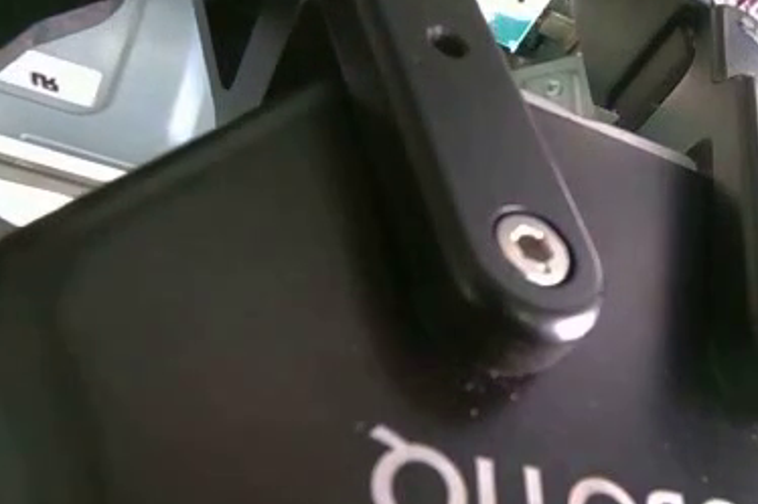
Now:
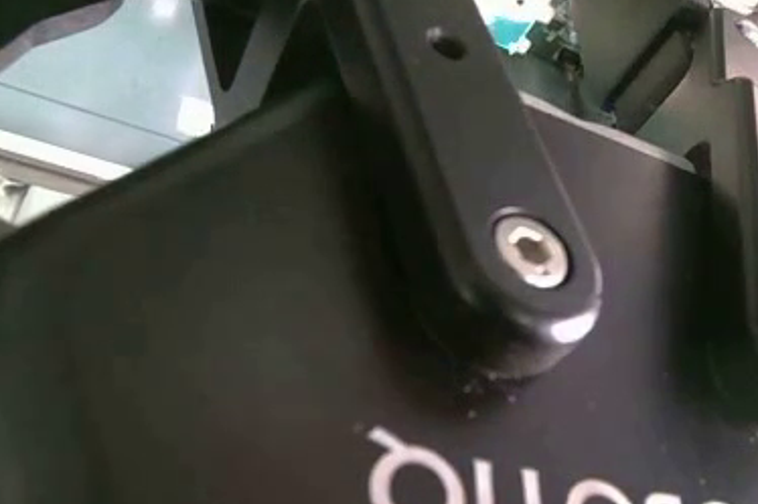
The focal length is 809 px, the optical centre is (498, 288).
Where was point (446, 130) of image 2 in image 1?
on the gripper
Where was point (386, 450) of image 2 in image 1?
moved
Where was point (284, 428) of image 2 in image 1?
on the gripper
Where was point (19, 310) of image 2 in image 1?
on the gripper
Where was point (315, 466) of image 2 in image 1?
on the gripper
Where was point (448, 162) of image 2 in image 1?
on the gripper
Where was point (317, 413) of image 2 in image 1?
on the gripper
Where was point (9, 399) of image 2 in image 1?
on the gripper
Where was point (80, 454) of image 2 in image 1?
on the gripper
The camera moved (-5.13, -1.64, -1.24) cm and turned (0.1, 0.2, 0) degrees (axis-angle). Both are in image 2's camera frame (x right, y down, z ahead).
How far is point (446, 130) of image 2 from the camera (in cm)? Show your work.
In image 1: it moves with the camera, so can't triangulate
Depth by eye ~ 7.8 cm
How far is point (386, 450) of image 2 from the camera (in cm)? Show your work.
In image 1: it moved, so can't triangulate
Depth by eye ~ 6.5 cm
